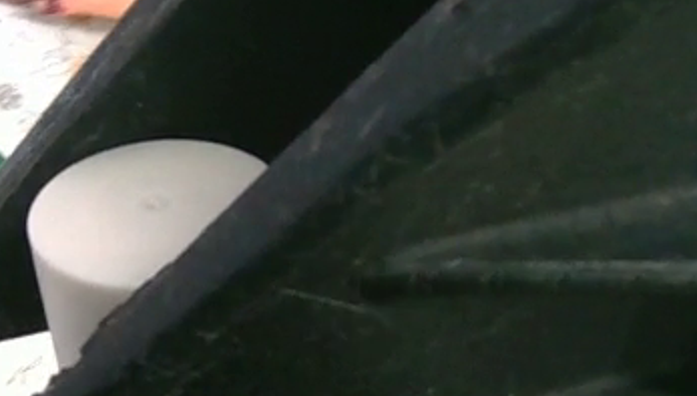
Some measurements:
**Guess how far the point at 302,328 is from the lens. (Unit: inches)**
2.5in.

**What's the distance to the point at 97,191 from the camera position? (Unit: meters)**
0.078m.

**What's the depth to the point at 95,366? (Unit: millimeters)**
63mm.

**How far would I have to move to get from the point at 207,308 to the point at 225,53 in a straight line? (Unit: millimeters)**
33mm.

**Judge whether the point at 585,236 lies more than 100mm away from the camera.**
No.

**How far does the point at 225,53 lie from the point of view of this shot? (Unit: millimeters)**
85mm.

